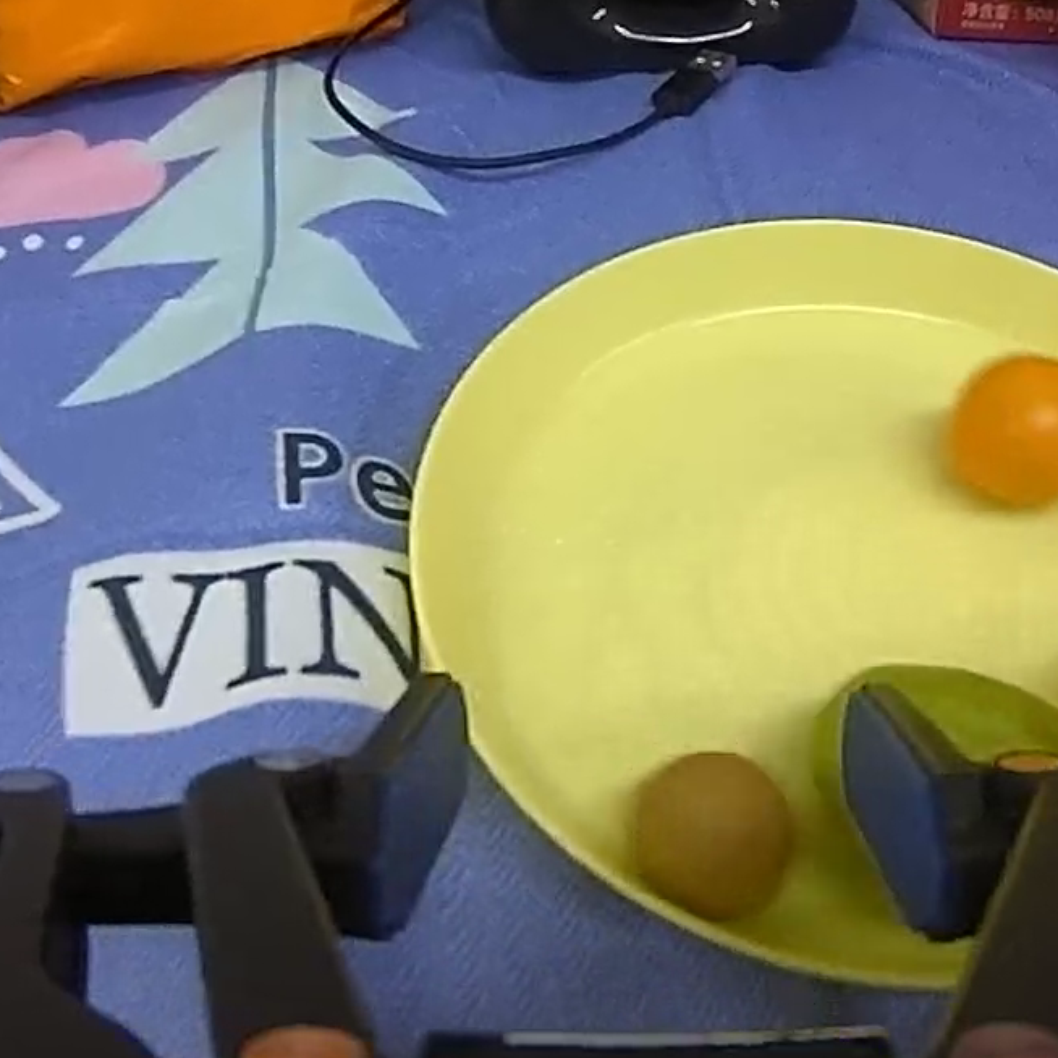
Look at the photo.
Tapping the brown kiwi on its left edge sends it which way, away from the centre or toward the centre of the image?
Answer:
away from the centre
Suppose a light puff of air blows the green fruit at (1013, 723) slightly toward the camera's left. Do the green fruit at (1013, 723) and the brown kiwi end up further apart or closer together?
Answer:
closer together
Which direction, right or left, would you tug the yellow plate at (706, 384) to get it nearer the middle of the image?
Answer:
left
